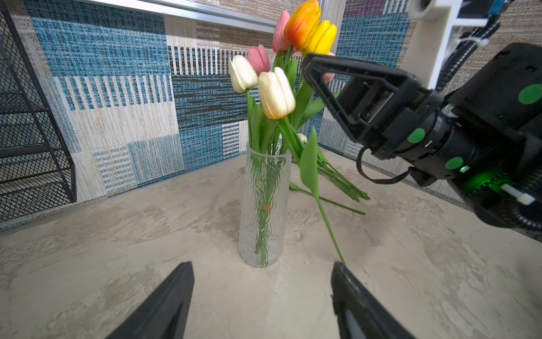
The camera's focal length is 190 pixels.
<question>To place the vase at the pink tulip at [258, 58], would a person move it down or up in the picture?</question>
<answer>up</answer>
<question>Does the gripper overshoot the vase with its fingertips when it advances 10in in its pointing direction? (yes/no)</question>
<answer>yes</answer>
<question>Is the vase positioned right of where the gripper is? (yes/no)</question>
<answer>yes</answer>
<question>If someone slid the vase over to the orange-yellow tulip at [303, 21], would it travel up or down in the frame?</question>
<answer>up</answer>
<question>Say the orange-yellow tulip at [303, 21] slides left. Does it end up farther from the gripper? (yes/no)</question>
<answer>no</answer>
